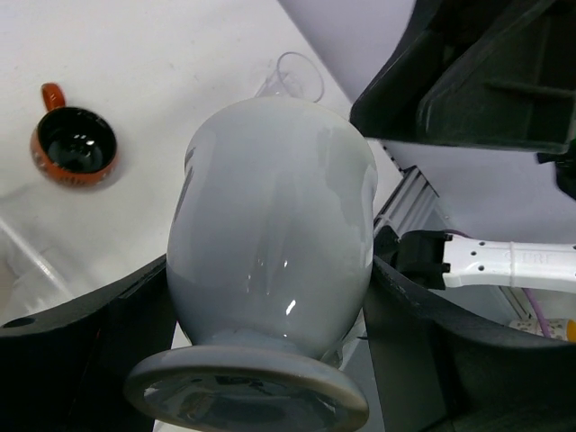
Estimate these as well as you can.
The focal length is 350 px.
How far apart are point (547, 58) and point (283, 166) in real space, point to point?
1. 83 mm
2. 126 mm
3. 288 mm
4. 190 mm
2. 126 mm
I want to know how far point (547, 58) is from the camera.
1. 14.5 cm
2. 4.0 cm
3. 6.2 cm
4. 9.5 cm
1. 14.5 cm
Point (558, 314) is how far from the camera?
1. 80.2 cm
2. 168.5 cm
1. 80.2 cm
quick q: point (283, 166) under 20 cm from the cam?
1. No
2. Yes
2. Yes
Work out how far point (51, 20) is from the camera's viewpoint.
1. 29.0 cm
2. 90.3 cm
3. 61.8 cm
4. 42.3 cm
4. 42.3 cm
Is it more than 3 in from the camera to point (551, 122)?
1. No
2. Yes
2. Yes
